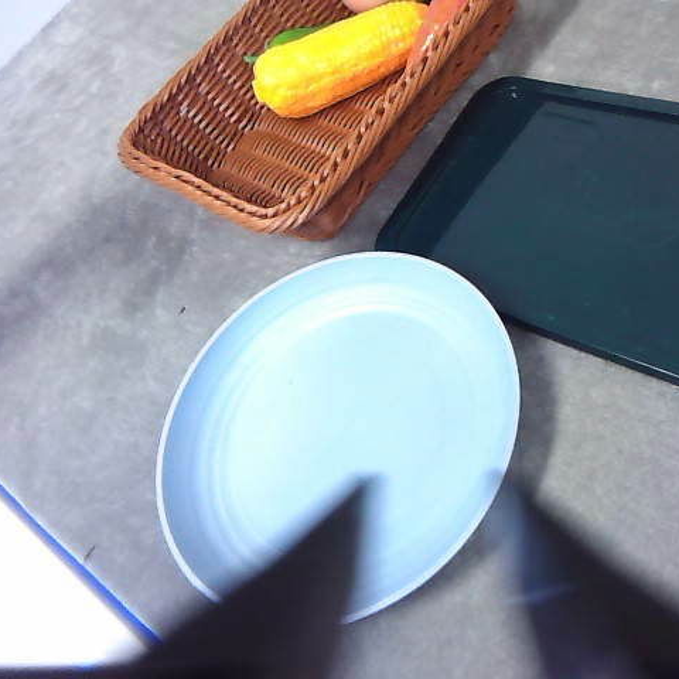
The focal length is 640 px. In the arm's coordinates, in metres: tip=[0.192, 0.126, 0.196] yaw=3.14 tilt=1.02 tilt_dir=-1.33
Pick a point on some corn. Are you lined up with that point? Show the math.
Corn: at (314, 71)
Going straight down, the gripper lands at: (587, 641)
Offset right in the picture ≈ -0.126 m
Offset up in the picture ≈ 0.346 m
Picture right, in the arm's axes = (cos(yaw), sin(yaw)) = (cos(3.14), sin(3.14)) = (-1.000, 0.002)
Picture up, in the arm's axes = (-sin(yaw), cos(yaw)) = (-0.002, -1.000)
Move = offset right × picture right + offset up × picture up = -0.126 × (-1.000, 0.002) + 0.346 × (-0.002, -1.000) = (0.125, -0.346) m
Target = tip + move = (0.192, 0.126) + (0.125, -0.346) = (0.317, -0.220) m
Distance to move = √(0.125² + (-0.346)²) = 0.368 m
Lined up (within 0.02 m)? 0.368 ≥ 0.02, so no
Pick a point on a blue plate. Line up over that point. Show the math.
Blue plate: at (368, 367)
Going straight down, the gripper lands at: (587, 641)
Offset right in the picture ≈ -0.102 m
Offset up in the picture ≈ 0.144 m
Picture right, in the arm's axes = (cos(yaw), sin(yaw)) = (cos(3.14), sin(3.14)) = (-1.000, 0.002)
Picture up, in the arm's axes = (-sin(yaw), cos(yaw)) = (-0.002, -1.000)
Move = offset right × picture right + offset up × picture up = -0.102 × (-1.000, 0.002) + 0.144 × (-0.002, -1.000) = (0.102, -0.144) m
Target = tip + move = (0.192, 0.126) + (0.102, -0.144) = (0.294, -0.018) m
Distance to move = √(0.102² + (-0.144)²) = 0.176 m
Lined up before moving (within 0.02 m)? 0.176 ≥ 0.02, so no
